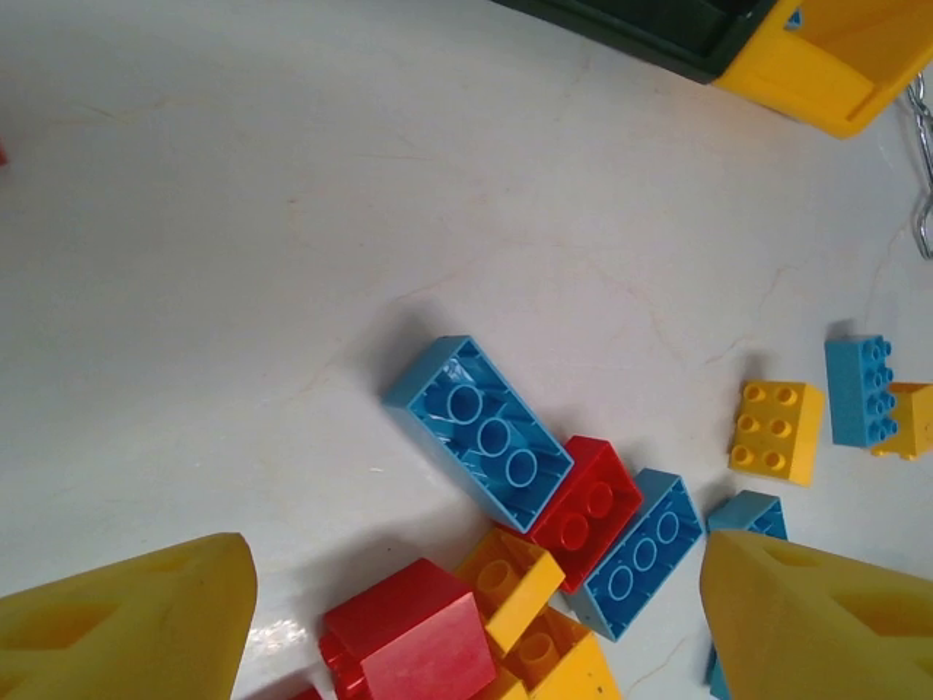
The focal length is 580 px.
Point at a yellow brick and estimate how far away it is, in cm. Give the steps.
Position in the image: (776, 441)
Edge pixels: (768, 475), (786, 382)
Size in the image = sqrt((786 - 768)**2 + (475 - 382)**2) = 95 px
Physical size ~ 4.6 cm
Depth = focal length * physical size / size in the image = 580 * 4.6 / 95 = 28.1 cm
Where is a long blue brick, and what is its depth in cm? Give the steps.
Position in the image: (860, 378)
Edge pixels: (856, 336), (866, 447)
Size in the image = sqrt((866 - 856)**2 + (447 - 336)**2) = 111 px
Physical size ~ 6.5 cm
Depth = focal length * physical size / size in the image = 580 * 6.5 / 111 = 34.0 cm
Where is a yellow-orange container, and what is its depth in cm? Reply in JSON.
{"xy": [834, 72], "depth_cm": 26.6}
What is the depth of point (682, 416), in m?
0.272
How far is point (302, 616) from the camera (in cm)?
17.6
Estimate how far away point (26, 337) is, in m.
0.140
